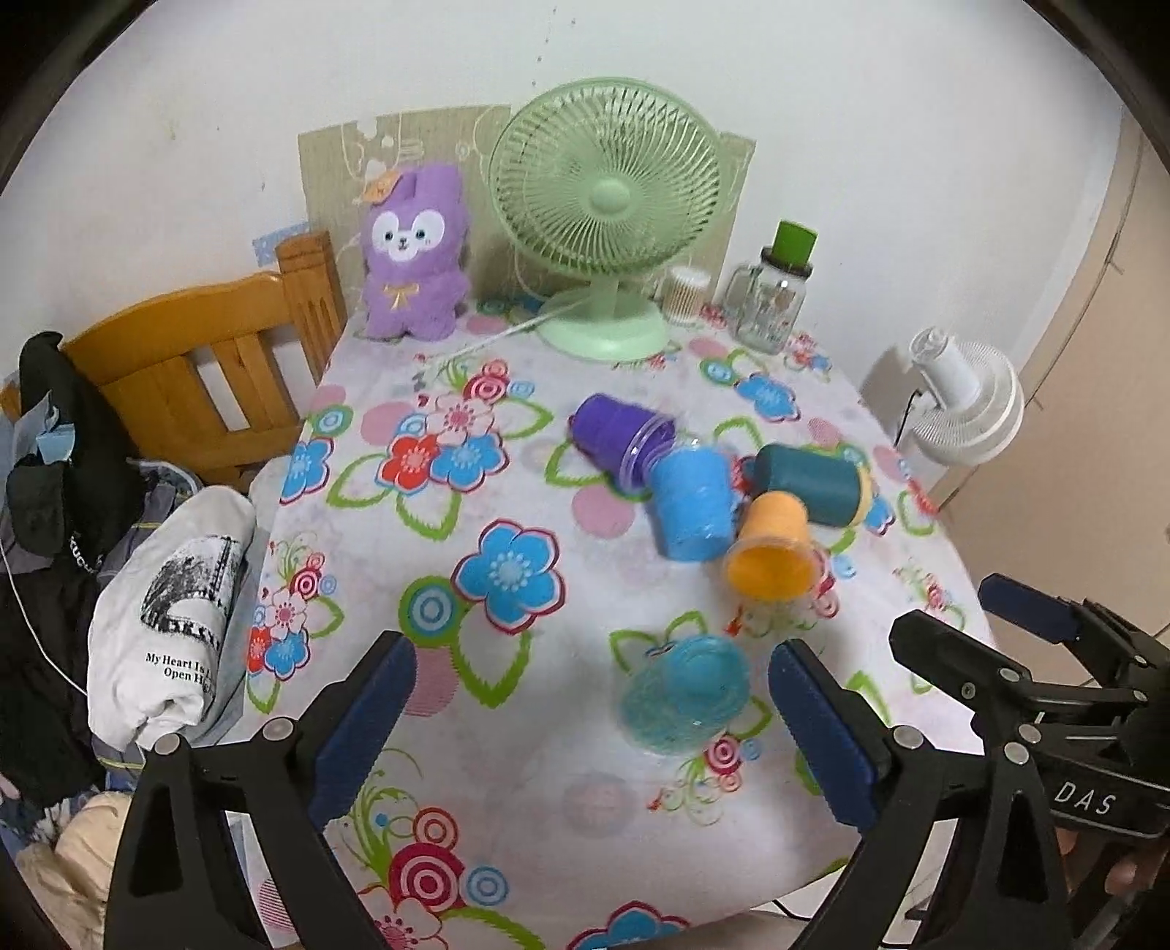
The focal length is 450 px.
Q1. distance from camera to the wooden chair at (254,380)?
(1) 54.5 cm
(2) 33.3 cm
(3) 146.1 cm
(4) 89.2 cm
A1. 1

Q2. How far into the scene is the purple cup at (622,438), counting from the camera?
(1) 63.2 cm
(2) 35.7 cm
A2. 2

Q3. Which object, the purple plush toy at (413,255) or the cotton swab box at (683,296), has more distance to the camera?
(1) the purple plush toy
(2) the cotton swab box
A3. 2

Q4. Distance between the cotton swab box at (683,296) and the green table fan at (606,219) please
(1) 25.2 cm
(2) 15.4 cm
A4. 1

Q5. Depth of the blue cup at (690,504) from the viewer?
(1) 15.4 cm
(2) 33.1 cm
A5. 2

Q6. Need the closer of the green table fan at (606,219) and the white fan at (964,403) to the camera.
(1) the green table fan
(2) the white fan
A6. 1

